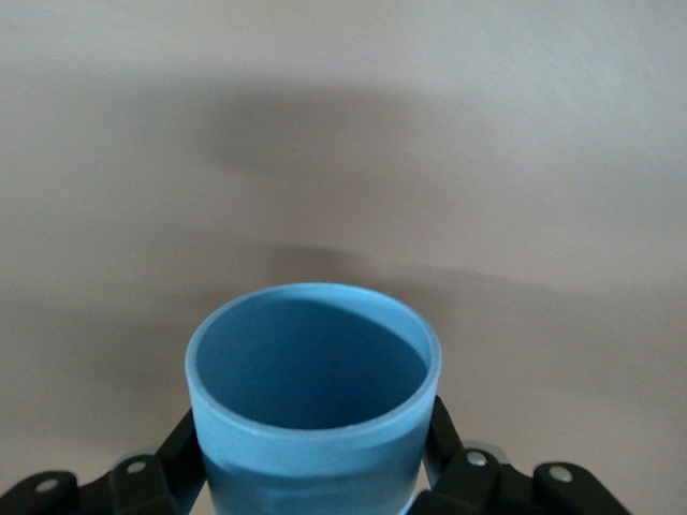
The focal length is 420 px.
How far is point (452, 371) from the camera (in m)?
0.225
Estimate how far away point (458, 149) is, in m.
0.183
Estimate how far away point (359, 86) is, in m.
0.179
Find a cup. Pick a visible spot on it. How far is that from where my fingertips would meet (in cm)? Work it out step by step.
Where the fingertips would meet: pixel (318, 410), depth ~ 16.4 cm
Cup: pixel (313, 376), depth ~ 17.1 cm
Forward = object depth - fingertip depth = 17.1 - 16.4 = 0.7 cm
Right of the fingertips ~ -0.3 cm
Down from the fingertips ~ -1.1 cm
Straight-line distance = sqrt(forward**2 + right**2 + down**2) = sqrt(0.7**2 + (-0.3)**2 + (-1.1)**2) = 1.3 cm
